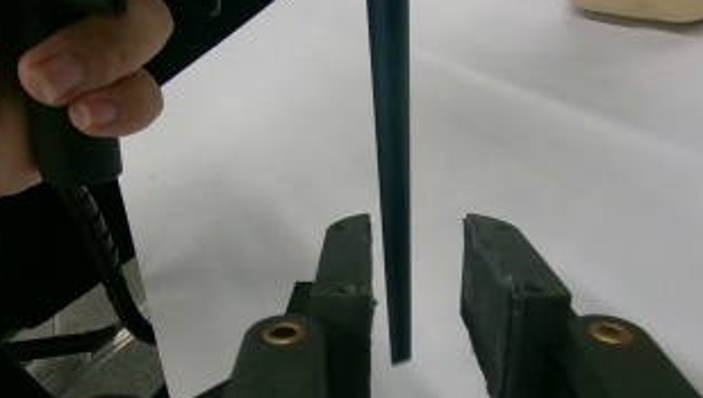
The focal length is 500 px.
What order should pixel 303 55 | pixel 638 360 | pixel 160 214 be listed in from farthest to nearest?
pixel 303 55 > pixel 160 214 > pixel 638 360

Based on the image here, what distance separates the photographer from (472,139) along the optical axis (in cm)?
22.1

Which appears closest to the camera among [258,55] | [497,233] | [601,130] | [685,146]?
[497,233]

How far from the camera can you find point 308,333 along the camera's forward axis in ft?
0.226

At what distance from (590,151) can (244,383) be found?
0.547ft

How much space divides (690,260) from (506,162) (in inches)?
3.10

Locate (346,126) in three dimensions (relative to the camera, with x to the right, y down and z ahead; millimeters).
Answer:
(-2, -40, 278)

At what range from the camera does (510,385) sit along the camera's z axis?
0.072m

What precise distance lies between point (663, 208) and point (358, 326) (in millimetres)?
130

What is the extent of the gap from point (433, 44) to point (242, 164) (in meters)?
0.135

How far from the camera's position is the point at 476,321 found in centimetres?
8.5

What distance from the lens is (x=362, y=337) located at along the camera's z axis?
0.239 feet

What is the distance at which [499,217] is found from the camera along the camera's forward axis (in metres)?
0.184

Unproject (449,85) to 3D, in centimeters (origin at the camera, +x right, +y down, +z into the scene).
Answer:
(5.1, -5.9, 25.7)

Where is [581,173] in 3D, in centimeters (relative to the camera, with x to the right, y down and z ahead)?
(8.5, -0.9, 17.9)

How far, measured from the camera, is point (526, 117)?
0.214m

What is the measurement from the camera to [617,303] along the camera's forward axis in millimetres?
141

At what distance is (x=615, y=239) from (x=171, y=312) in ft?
0.648

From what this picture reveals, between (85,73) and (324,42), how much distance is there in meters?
0.257

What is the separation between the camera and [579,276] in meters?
0.153

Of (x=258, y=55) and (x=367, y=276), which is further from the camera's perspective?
(x=258, y=55)

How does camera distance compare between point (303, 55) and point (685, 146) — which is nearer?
point (685, 146)

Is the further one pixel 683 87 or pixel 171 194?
pixel 171 194
